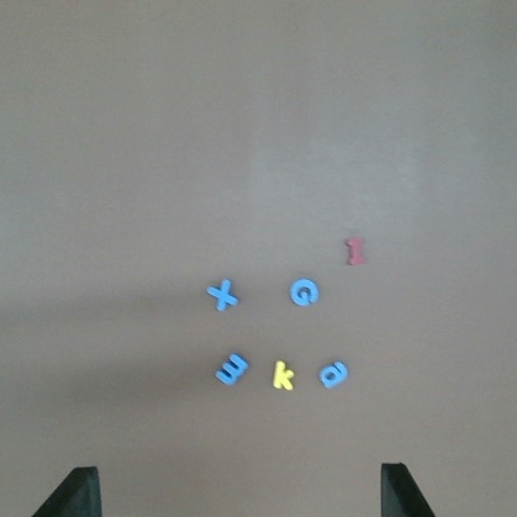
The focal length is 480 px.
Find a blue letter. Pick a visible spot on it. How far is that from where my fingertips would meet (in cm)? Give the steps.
Where the fingertips would meet: at (241, 472), depth ≈ 16.4 cm
Blue letter: at (236, 367), depth ≈ 59.9 cm
Ahead = object depth − fingertip depth = 59.9 − 16.4 = 43.5 cm
Right of the fingertips ≈ -3.6 cm
Down from the fingertips ≈ 2.7 cm
Distance = √(ahead² + right² + down²) = √(43.5² + (-3.6)² + 2.7²) = 43.7 cm
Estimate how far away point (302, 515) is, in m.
0.630
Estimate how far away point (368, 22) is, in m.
0.548
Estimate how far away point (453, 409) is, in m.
0.609
